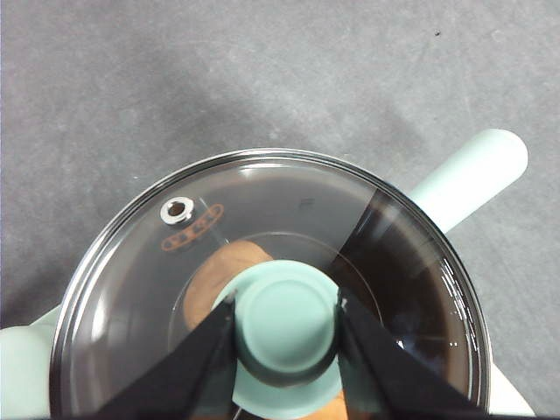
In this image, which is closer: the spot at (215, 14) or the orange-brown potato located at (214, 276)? orange-brown potato located at (214, 276)
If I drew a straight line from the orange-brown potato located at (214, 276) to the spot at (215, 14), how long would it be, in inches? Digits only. 11.6
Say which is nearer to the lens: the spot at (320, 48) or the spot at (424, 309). spot at (424, 309)
